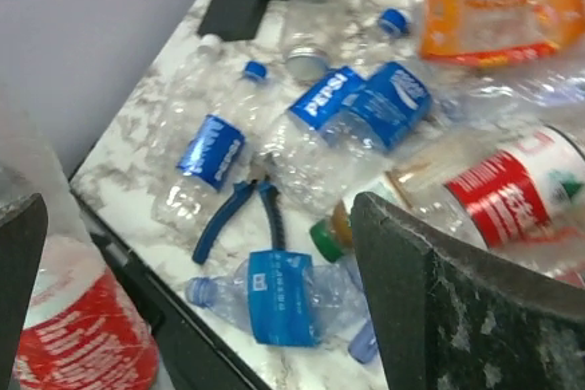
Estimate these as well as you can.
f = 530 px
Query: What's the forward offset of the green cap located at (324,240) from the fingertips along the tool axis?
Result: around 158 mm
Query: teleop check: sideways distance from claw to the green cap located at (324,240)?
Result: right 107 mm
